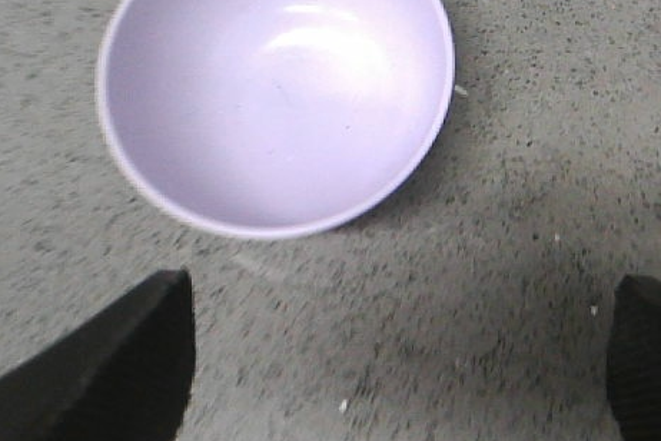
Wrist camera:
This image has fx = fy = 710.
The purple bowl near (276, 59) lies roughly 22.1 cm from the fingertips.
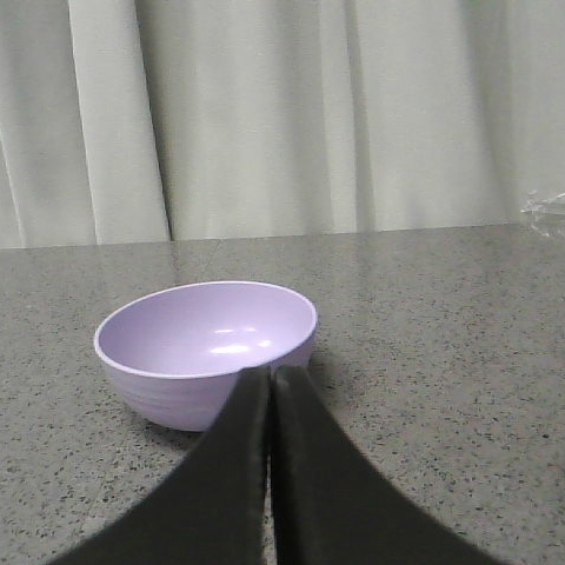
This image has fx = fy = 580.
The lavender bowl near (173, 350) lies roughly 28.6 cm from the fingertips.
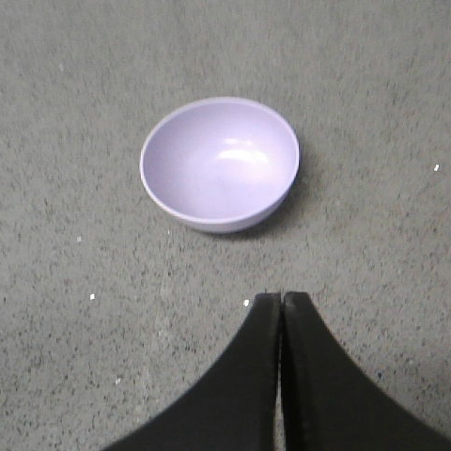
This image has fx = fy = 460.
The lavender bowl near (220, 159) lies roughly 33.9 cm from the fingertips.
